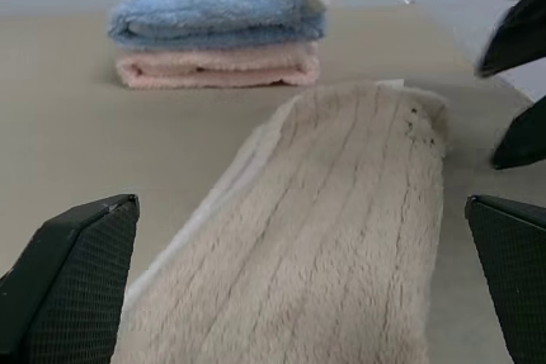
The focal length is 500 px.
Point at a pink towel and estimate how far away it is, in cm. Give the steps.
Pixel: (291, 64)
Endpoints: (120, 74), (318, 63)
Span in the image = sqrt((318 - 120)**2 + (74 - 63)**2) = 198 px
Physical span ~ 15.0 cm
Distance = focal length * physical span / span in the image = 500 * 15.0 / 198 = 37.9 cm
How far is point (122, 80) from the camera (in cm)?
39.5
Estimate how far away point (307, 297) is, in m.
0.160
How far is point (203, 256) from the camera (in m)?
0.187
